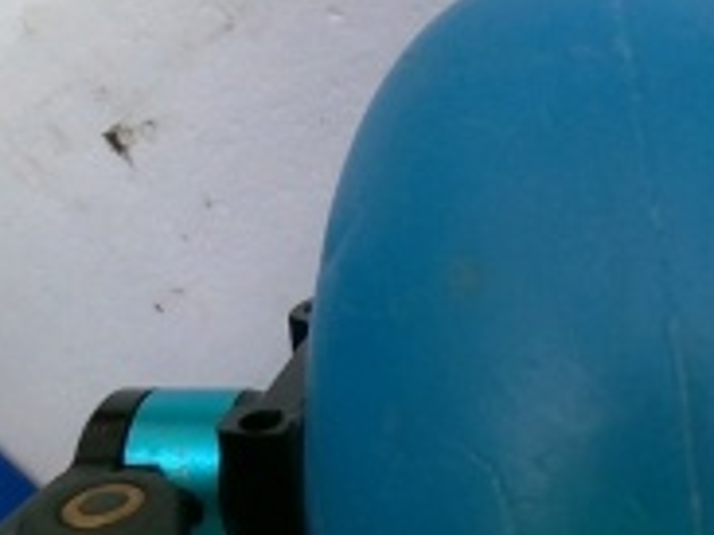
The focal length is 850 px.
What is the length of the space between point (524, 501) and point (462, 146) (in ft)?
0.107

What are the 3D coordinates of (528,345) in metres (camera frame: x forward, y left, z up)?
(0.068, -0.014, -0.006)

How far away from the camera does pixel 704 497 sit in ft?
0.201

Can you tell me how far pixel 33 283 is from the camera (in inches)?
9.43

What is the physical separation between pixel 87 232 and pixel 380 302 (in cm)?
17.1

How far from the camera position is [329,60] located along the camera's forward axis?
8.32 inches

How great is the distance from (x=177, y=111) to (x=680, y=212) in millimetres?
170

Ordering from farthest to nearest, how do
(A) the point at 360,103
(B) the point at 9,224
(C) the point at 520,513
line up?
(B) the point at 9,224 > (A) the point at 360,103 > (C) the point at 520,513

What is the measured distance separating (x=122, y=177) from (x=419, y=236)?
16.4cm

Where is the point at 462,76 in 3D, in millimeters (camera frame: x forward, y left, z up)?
(82, -10, 18)

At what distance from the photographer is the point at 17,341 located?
245 millimetres

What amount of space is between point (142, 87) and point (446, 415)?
17.1cm

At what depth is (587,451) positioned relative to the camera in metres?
0.064

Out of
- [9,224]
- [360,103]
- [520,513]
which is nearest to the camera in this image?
[520,513]

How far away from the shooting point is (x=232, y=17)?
21.3cm

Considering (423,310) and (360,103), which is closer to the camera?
(423,310)

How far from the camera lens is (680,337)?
65mm

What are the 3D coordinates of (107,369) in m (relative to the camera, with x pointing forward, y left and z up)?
(0.243, 0.064, -0.028)

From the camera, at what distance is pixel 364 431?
74mm

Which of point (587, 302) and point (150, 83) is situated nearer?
point (587, 302)

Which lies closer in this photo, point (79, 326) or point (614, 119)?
point (614, 119)

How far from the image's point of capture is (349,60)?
21.0 cm
